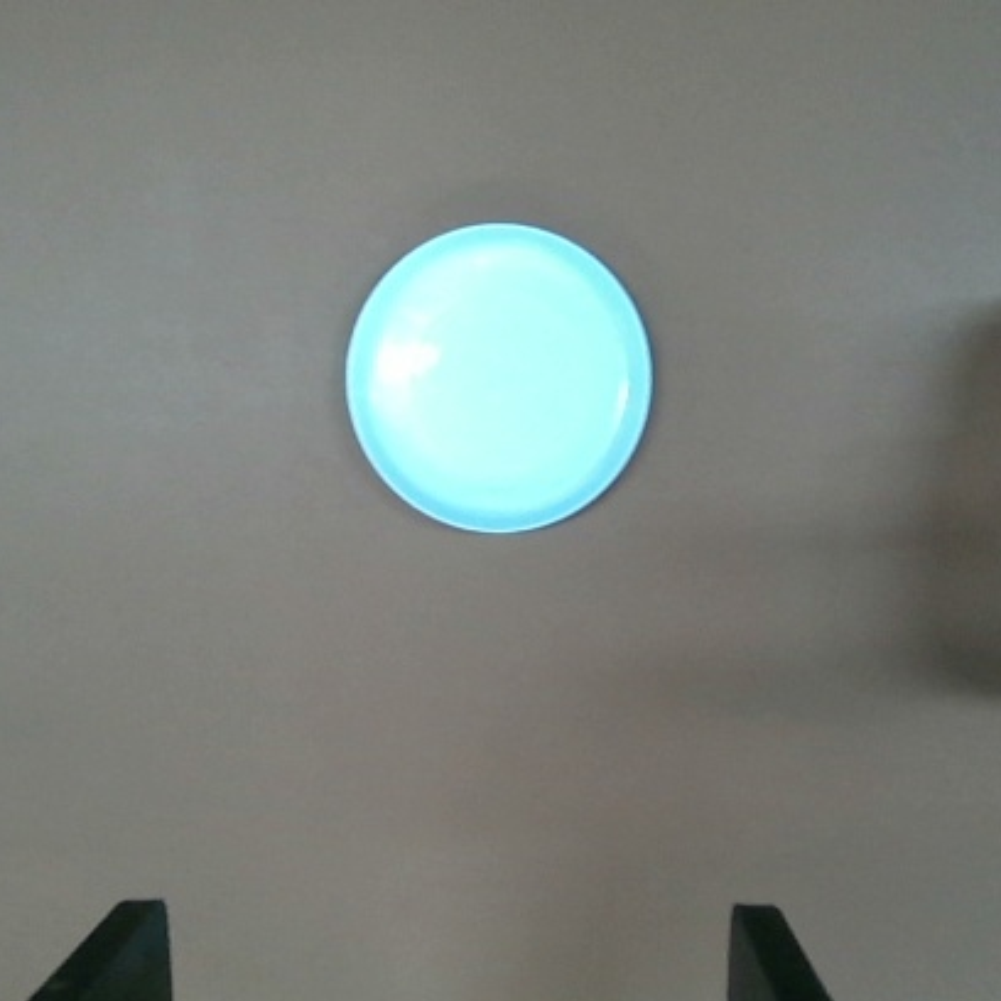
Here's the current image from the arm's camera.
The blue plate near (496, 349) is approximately 18.6 cm in width.
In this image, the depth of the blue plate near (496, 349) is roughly 58.9 cm.
